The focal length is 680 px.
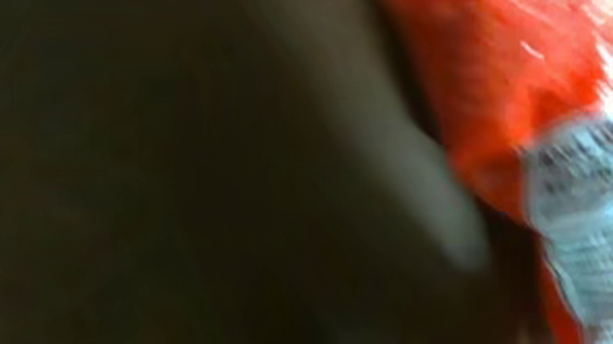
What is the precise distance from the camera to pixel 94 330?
0.089 m

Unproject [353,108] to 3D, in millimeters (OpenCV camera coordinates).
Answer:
(6, -8, 88)

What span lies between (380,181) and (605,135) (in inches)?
1.22

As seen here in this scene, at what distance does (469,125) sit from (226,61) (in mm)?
31

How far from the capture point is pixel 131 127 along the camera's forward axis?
86 millimetres

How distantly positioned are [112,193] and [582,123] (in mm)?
56

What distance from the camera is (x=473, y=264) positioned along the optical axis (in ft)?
0.306

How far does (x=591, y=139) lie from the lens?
7.0cm

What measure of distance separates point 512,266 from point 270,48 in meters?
0.045

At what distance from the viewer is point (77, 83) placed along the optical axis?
0.277ft

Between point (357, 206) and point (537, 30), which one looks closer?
point (537, 30)

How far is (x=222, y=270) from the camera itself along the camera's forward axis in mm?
90

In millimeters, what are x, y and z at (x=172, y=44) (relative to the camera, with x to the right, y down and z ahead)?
(-15, -15, 85)

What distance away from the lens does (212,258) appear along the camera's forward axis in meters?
0.090

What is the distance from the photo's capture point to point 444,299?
9.4 cm

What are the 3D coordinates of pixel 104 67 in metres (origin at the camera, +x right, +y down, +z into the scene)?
(-0.023, -0.012, 0.085)

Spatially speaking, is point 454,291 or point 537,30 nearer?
point 537,30

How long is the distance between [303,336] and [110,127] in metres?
0.036

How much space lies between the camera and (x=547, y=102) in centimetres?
7.0
